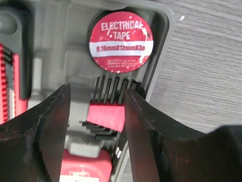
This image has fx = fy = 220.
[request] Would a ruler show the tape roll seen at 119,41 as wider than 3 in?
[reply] Nope
